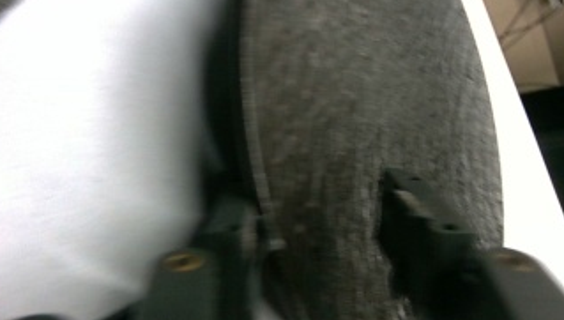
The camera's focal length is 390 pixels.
> How far is point (278, 313) from me, looking through this camera, in mm? Leave out the unit.
100
> Give me the depth of point (557, 75). In mm, please. Leave out the unit.
1528
> At what distance from the camera does point (129, 34) appear, in mm? Leave out the unit.
98
> How distant is point (278, 313) from point (91, 198), in mm? Leave out the unit.
54
> What's the straight distance from point (439, 179) over to point (129, 34), in mm? Leave out the unit.
164
> How far back from point (66, 4) is point (439, 179) along the optical axis, in mm? Leave out the unit.
112
